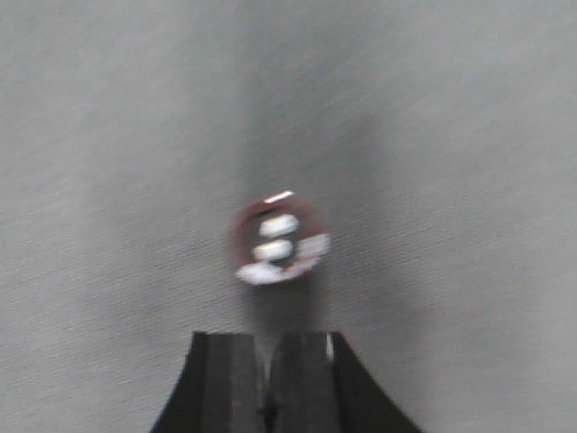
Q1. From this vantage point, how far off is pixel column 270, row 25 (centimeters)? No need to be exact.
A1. 23 cm

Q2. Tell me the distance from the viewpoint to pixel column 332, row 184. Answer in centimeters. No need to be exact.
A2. 23 cm

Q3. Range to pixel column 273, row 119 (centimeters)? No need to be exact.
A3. 23 cm

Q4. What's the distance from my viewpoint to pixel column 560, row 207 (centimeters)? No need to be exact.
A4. 21 cm

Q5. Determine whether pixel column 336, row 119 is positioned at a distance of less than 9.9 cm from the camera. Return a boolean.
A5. False

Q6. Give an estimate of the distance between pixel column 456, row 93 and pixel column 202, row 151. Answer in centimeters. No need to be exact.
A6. 10 cm

